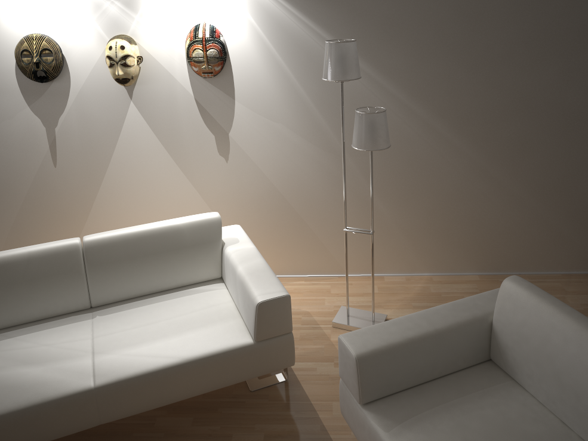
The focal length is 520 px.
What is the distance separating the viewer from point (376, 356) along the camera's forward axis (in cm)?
209

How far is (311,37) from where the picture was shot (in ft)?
10.1

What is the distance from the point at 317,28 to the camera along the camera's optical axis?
121 inches

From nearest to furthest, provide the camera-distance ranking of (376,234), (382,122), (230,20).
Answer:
(382,122)
(230,20)
(376,234)

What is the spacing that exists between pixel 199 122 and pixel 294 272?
124 cm

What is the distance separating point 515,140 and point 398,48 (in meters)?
0.96

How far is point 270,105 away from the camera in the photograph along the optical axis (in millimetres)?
3287

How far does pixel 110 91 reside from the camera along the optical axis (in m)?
3.32

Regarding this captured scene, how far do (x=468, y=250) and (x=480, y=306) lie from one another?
1359 millimetres

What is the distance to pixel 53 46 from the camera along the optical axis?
3187 mm

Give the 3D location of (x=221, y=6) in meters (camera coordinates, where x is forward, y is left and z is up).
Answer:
(3.05, 0.45, 1.30)

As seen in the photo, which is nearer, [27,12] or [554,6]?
[554,6]

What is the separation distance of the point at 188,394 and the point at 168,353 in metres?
0.20

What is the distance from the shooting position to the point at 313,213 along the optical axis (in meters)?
3.57

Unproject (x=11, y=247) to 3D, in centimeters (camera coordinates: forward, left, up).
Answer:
(384, 203, -19)

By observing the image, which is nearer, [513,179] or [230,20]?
[230,20]

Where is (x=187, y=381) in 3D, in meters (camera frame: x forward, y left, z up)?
(2.44, 0.47, -0.70)

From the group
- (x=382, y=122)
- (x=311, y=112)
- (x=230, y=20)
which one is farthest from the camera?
(x=311, y=112)

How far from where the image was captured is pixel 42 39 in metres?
3.17

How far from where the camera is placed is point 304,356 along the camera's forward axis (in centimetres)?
300

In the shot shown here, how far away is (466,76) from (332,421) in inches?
81.7

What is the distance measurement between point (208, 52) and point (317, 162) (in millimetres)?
989

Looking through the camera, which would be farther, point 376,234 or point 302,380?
point 376,234
